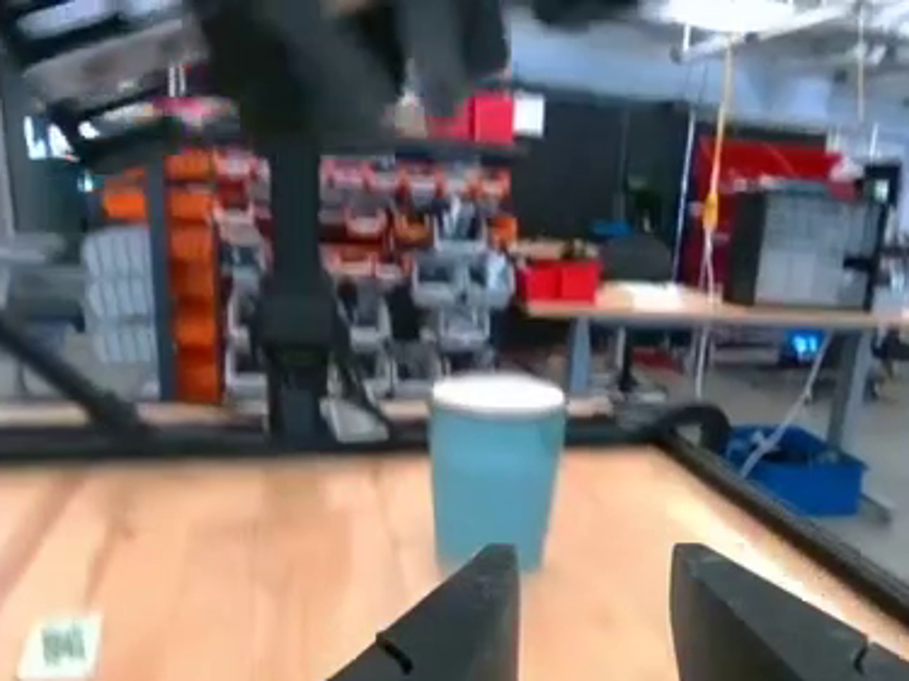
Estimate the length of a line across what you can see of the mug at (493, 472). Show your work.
Real size ≈ 8.1 cm
Endpoints: (432, 472), (556, 472)
Apparent size = 556 − 432 = 124 px
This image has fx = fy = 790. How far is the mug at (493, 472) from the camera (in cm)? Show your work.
Distance from the camera = focal length × real size ÷ apparent size = 790 × 8.1 ÷ 124 = 51.6 cm
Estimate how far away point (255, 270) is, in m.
2.293
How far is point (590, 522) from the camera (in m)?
0.626
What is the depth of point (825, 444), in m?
2.920
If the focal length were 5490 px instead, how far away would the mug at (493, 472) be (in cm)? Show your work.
Distance from the camera = focal length × real size ÷ apparent size = 5490 × 8.1 ÷ 124 = 358.6 cm
